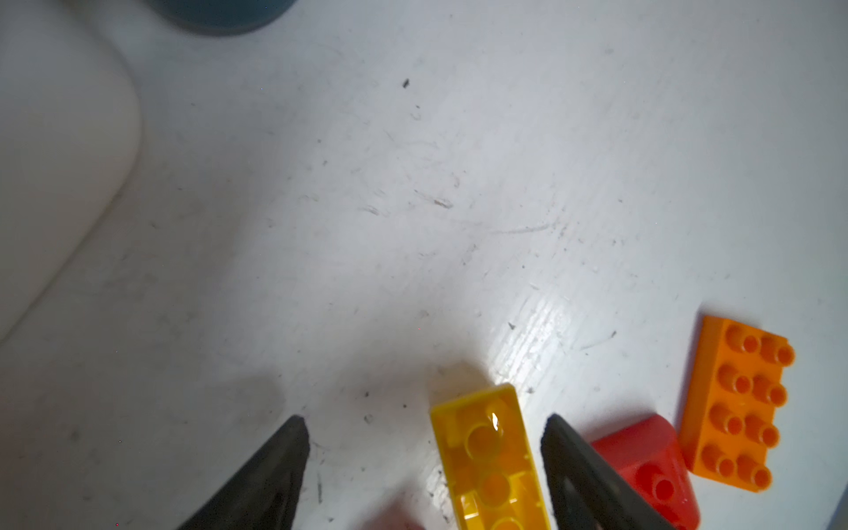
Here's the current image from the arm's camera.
1. Estimate the straight-line distance from the gripper tips to the yellow brick at (491, 463). Report lengths in centimetres. Roughly is fine. Just the number.
3
